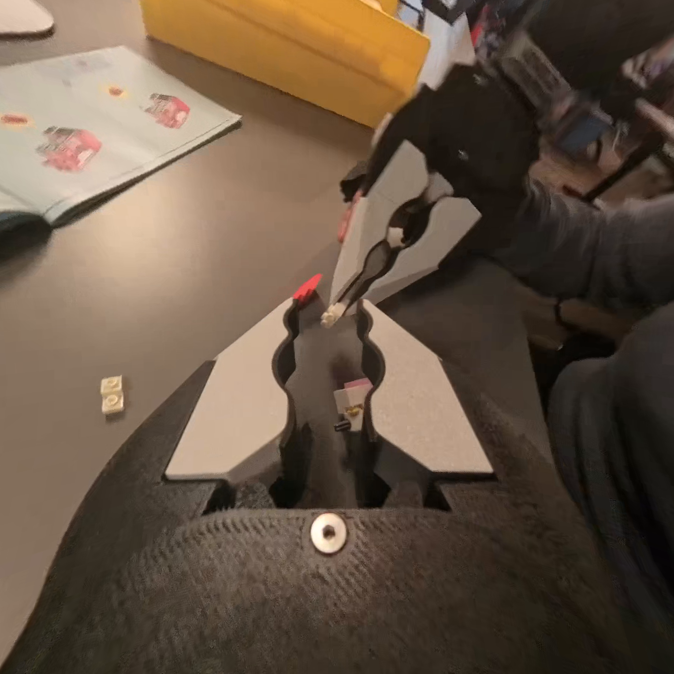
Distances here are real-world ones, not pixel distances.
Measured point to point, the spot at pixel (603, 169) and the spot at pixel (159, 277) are 517 centimeters apart.
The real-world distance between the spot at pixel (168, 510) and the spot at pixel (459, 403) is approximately 7 centimeters.
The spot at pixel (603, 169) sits 358 centimeters from the camera.
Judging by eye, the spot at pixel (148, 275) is 17 centimeters from the camera.
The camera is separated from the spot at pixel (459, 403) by 8 centimeters.
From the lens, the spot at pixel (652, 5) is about 10 centimeters away.
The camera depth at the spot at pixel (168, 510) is 6 centimeters.
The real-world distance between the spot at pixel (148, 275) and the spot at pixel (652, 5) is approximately 24 centimeters.
